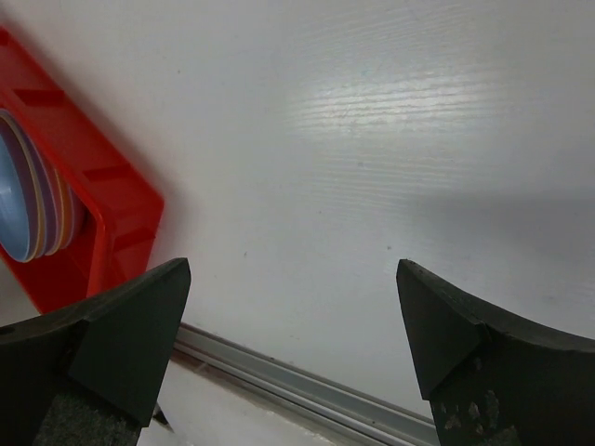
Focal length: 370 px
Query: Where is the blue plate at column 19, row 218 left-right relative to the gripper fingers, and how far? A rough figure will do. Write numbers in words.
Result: Left by three hundred thirty-seven millimetres
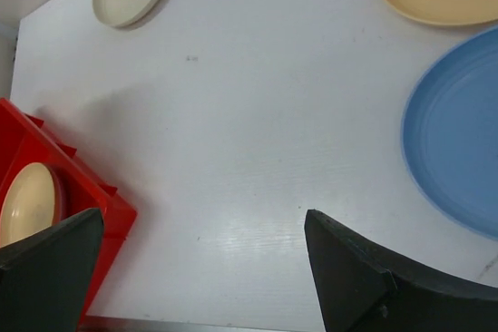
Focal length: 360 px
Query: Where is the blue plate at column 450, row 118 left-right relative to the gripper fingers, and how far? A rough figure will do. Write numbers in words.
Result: Right by two hundred thirty-three millimetres
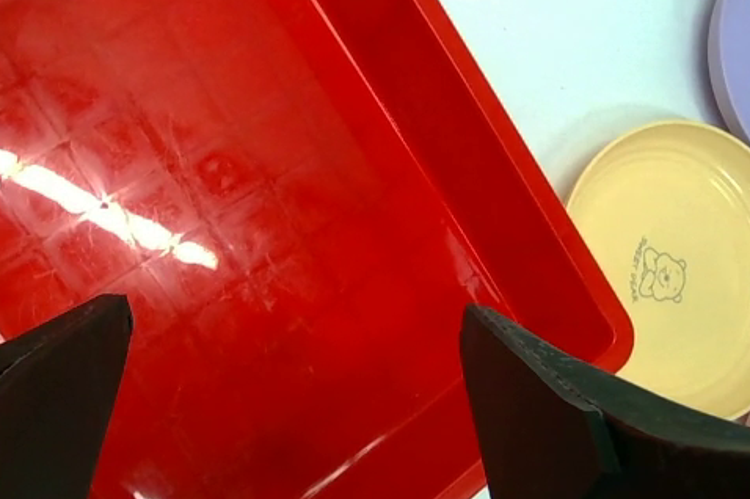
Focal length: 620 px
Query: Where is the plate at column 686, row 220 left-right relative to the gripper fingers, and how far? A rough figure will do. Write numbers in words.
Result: Right by two hundred sixty millimetres
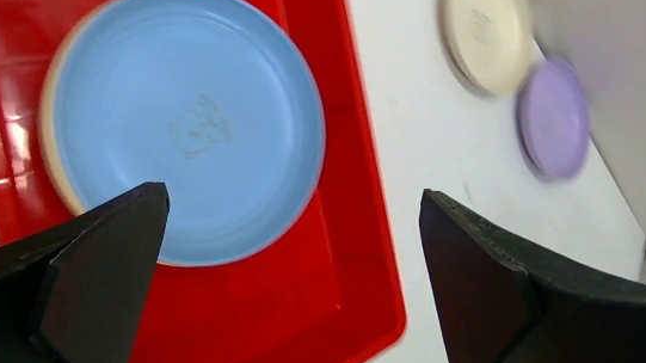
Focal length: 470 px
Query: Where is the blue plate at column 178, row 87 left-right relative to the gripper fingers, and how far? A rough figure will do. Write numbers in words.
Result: Left by eighty-nine millimetres
